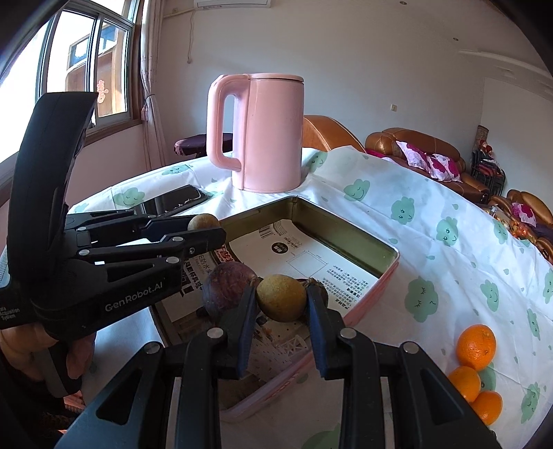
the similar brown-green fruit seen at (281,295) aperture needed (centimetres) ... 2.5
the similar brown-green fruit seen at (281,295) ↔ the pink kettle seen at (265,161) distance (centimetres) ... 29.2
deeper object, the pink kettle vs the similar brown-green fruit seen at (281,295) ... pink kettle
